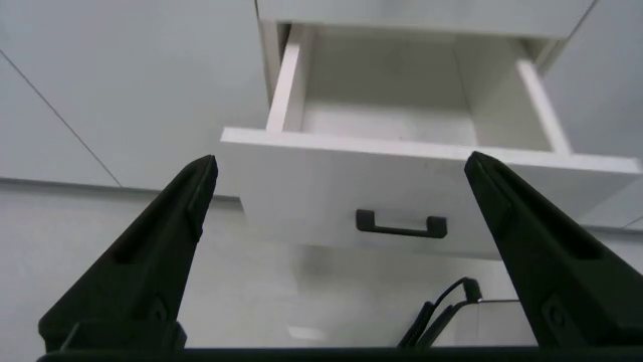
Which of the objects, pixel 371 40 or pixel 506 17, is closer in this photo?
pixel 506 17

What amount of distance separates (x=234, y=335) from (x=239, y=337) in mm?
11

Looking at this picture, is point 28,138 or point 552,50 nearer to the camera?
point 552,50

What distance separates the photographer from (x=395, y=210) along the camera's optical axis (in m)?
0.36

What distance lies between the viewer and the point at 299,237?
1.428ft

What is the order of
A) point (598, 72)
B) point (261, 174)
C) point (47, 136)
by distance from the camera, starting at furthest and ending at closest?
point (47, 136), point (598, 72), point (261, 174)

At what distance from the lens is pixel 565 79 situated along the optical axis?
1.417ft

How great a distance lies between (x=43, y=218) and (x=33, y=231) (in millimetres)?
36

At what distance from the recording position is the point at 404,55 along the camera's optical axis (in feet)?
2.09

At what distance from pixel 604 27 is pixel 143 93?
620 millimetres

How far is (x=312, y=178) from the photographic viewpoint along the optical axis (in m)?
0.32

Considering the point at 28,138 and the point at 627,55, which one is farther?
the point at 28,138

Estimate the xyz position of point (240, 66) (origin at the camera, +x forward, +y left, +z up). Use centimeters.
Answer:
(45.9, 11.1, 16.7)

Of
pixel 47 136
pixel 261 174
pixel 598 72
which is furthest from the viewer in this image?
pixel 47 136

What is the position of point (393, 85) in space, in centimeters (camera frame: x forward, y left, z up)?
(58.7, -13.1, 17.9)

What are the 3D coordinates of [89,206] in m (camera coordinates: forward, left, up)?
(0.822, 0.578, -0.051)

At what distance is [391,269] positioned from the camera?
744 mm

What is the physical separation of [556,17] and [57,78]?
68.8 cm

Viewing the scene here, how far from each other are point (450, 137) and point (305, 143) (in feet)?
1.06

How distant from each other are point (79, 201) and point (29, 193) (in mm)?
139

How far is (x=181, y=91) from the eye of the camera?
502 millimetres

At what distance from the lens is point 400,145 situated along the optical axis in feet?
0.95

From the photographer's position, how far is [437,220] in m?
0.36
